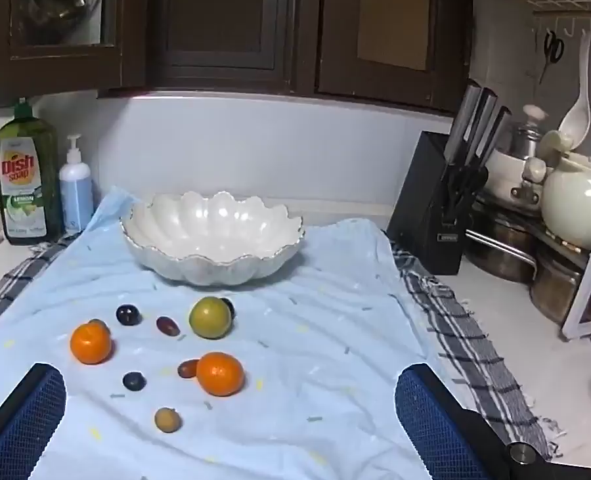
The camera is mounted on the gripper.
Prompt: Next, the distance between the spot at 77,126 and the spot at 370,417. [cm] Digits only.
Response: 67.2

Prompt: What depth would a depth sensor at the camera report for the spot at 251,471? [cm] Digits only.
Response: 28.5

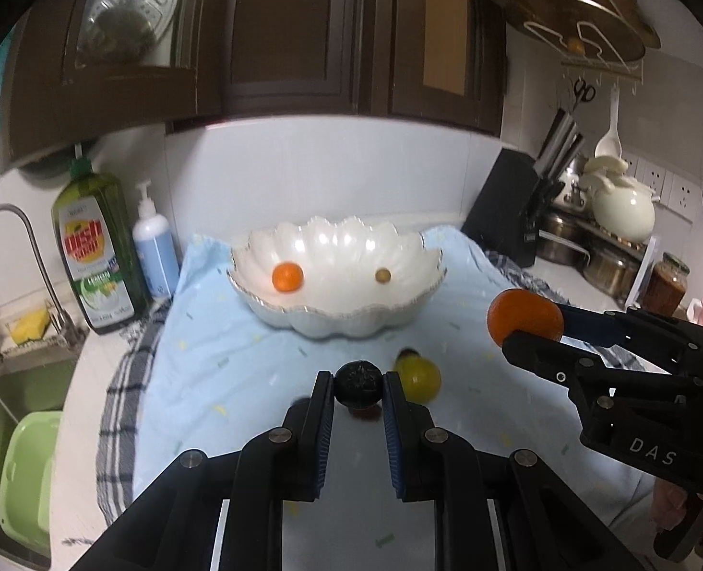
Prompt: Next, the distance between the spot at 222,395 and the spot at 495,190. [cm] Digits only.
Response: 56.7

Prompt: What depth would a depth sensor at the camera report for the spot at 396,256? [cm] Digits only.
Response: 45.8

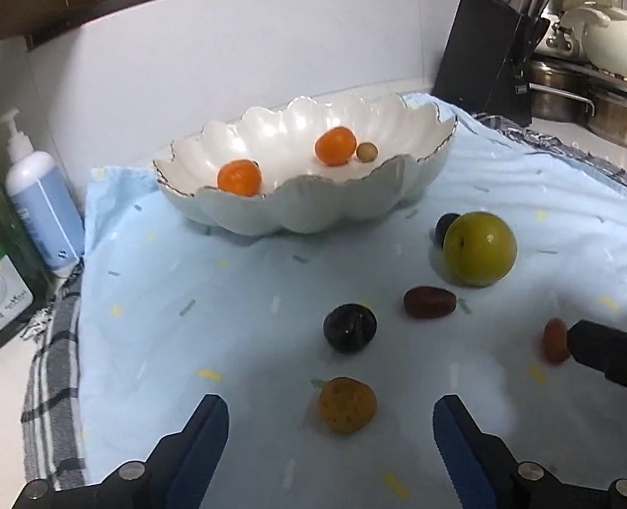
Prompt: Next, the distance between the spot at 143,198 and the spot at 423,144. [cm] Digits only.
Response: 31.2

Prompt: What depth would a depth sensor at the camera report for the spot at 143,198? [cm] Digits only.
Response: 38.6

